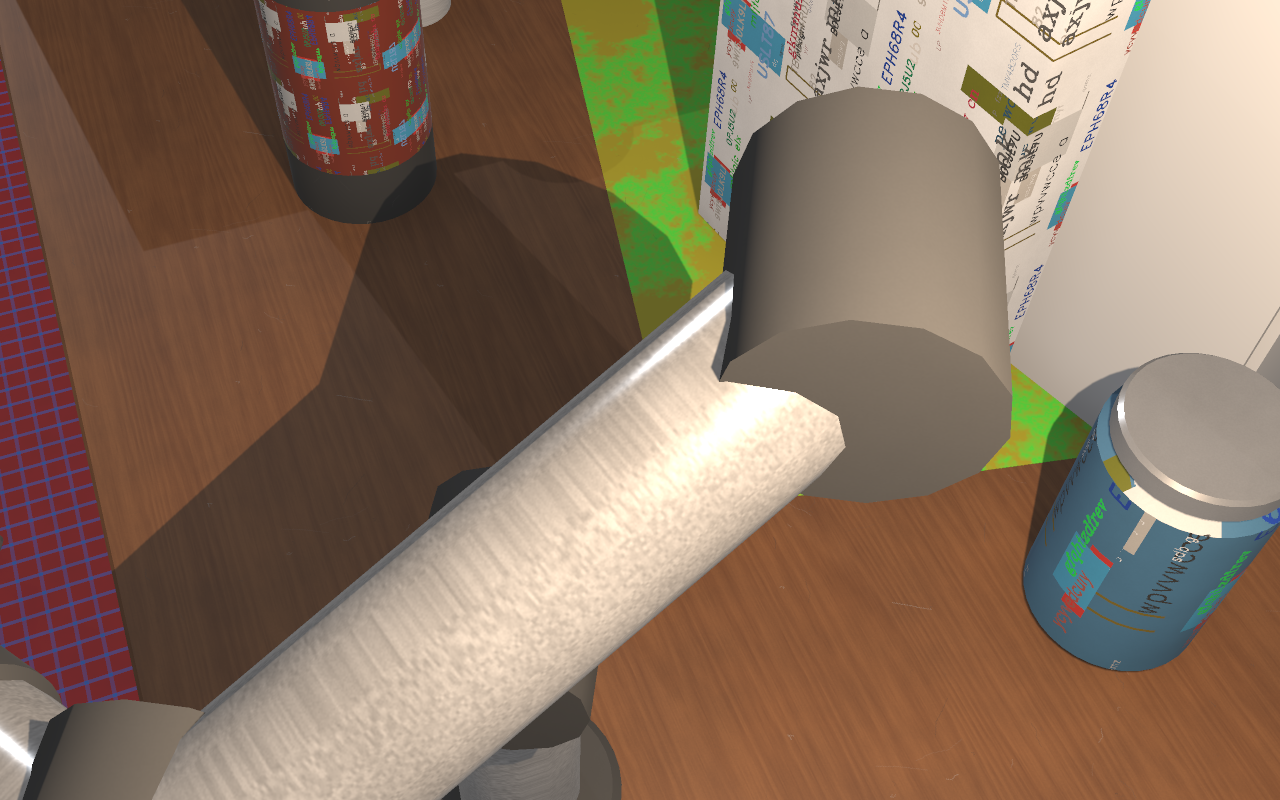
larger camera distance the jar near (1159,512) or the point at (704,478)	the jar near (1159,512)
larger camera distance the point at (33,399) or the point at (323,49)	the point at (33,399)
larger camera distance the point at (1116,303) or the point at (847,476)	the point at (1116,303)
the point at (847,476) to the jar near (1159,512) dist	30.6 centimeters
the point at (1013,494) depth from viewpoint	74.4 centimeters
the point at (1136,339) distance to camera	71.2 centimeters
